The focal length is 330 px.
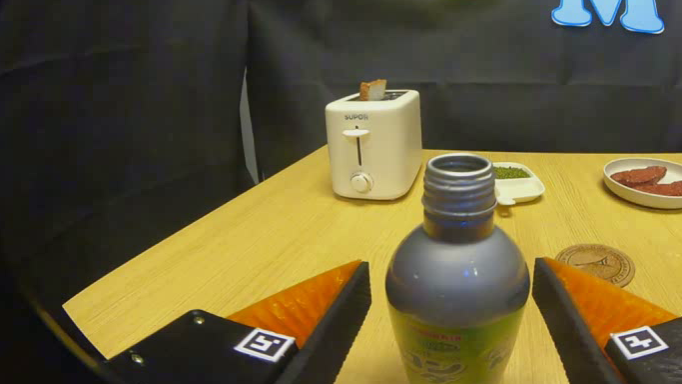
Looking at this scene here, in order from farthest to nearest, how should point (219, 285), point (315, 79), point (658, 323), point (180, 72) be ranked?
point (315, 79) > point (180, 72) > point (219, 285) > point (658, 323)

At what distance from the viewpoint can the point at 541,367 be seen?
18.1cm

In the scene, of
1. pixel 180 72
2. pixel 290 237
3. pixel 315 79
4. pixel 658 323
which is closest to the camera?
pixel 658 323

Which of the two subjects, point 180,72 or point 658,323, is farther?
point 180,72

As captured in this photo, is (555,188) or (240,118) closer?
(555,188)

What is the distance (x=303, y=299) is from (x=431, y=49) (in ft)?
2.43

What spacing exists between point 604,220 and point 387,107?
0.34 m

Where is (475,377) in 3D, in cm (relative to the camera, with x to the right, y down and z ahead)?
(5.3, 10.9, 12.9)

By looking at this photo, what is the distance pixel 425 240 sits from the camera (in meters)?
0.12

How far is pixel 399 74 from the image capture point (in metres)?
0.74

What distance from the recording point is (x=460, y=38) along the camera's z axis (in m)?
0.65

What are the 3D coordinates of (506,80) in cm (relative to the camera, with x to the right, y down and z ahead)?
(37.7, -29.6, 64.6)

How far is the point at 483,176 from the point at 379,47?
0.74m

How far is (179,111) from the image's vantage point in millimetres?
716

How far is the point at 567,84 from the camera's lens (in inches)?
23.30

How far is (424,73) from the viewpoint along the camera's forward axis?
2.339 feet

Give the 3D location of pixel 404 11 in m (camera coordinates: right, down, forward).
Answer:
(0.126, -0.494, 0.668)

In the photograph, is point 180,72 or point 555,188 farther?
point 180,72

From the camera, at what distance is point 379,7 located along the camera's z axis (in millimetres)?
683

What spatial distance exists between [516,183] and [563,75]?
15.87 inches

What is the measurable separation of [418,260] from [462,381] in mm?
85

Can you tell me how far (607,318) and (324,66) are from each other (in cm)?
83.7

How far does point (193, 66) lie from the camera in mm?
706
